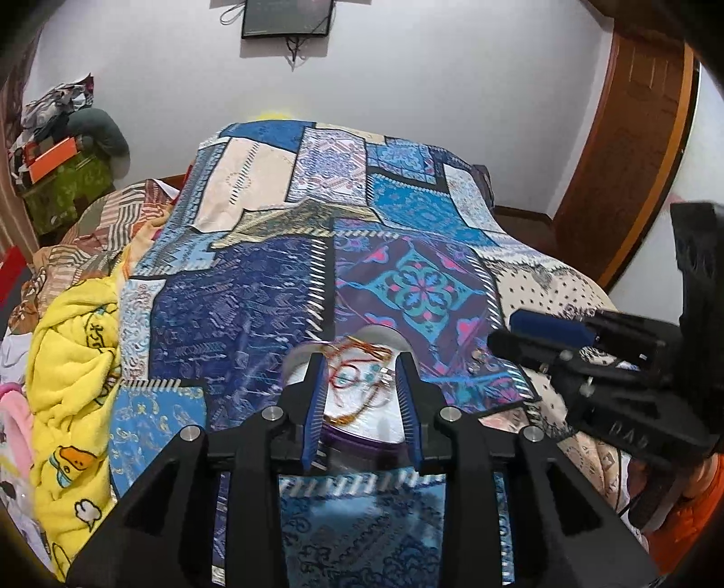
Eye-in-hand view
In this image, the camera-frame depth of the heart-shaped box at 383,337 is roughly 21.5 centimeters.
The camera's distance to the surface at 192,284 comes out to 27.8 centimeters.
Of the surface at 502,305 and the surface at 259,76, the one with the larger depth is the surface at 259,76.
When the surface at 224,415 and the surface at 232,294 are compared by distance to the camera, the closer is the surface at 224,415.
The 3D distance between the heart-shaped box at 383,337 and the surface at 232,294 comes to 15.2 centimeters.
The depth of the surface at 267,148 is 56.7 centimeters.
